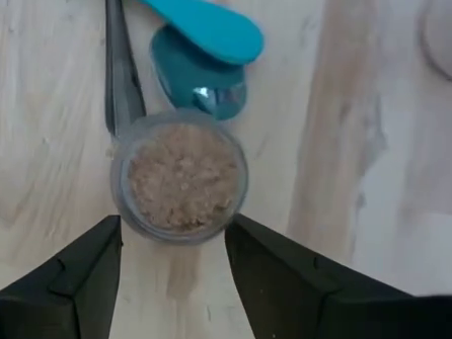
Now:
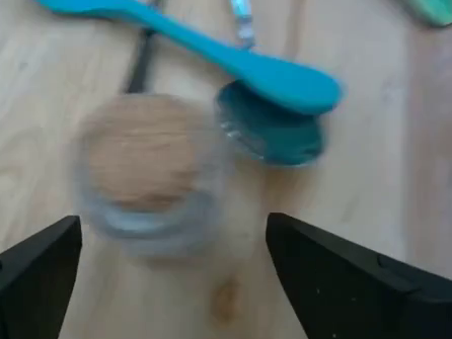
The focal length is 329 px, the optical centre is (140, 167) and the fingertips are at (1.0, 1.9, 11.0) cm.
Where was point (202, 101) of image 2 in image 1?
[140, 50]
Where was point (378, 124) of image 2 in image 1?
[292, 68]
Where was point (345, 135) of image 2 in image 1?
[264, 79]
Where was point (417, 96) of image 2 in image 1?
[327, 37]
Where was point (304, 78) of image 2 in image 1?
[235, 29]
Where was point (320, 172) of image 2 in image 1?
[241, 118]
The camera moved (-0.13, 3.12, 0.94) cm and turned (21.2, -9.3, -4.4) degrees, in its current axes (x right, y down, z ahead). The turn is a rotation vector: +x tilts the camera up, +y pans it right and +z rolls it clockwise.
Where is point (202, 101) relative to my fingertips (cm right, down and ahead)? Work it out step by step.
Same point in image 1: (140, 50)
Lens distortion: small
With the camera's turn undone = (140, 50) rotated by (-21.2, 9.3, 4.4) degrees = (197, 178)
Disparity in y = 178 - 101 = 77 px
Pixels from centre = 178 - 167 = 11 px
Depth = (focal length · move down - pixels from centre · move ahead) / disparity = (329 · 3.12 - 11 · 0.94) / 77 = (1026.48 - 10.34) / 77 = 1016.14 / 77 = 13.2 cm
Right of the camera = (x - centre x) · depth / focal length = (202 - 140) · 13.2 / 329 = 2.5 cm
Down from the camera = (y - centre y) · depth / focal length = (101 - 167) · 13.2 / 329 = -2.6 cm
From the fingertips = (right, down, depth) - fingertips = (2.5, -2.6, 13.2) - (1.0, 1.9, 11.0) = (1.5, -4.5, 2.2) cm
Between the fingers? no
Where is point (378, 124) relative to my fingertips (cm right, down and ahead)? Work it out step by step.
Same point in image 1: (292, 68)
Lens distortion: small
With the camera's turn undone = (292, 68) rotated by (-21.2, 9.3, 4.4) degrees = (359, 204)
Disparity in y = 204 - 124 = 80 px
Pixels from centre = 204 - 167 = 37 px
Depth = (focal length · move down - pixels from centre · move ahead) / disparity = (329 · 3.12 - 37 · 0.94) / 80 = (1026.48 - 34.78) / 80 = 991.7 / 80 = 12.4 cm
Right of the camera = (x - centre x) · depth / focal length = (378 - 140) · 12.4 / 329 = 9.0 cm
Down from the camera = (y - centre y) · depth / focal length = (124 - 167) · 12.4 / 329 = -1.6 cm
From the fingertips = (right, down, depth) - fingertips = (9.0, -1.6, 12.4) - (1.0, 1.9, 11.0) = (8.0, -3.5, 1.4) cm
Between the fingers? no
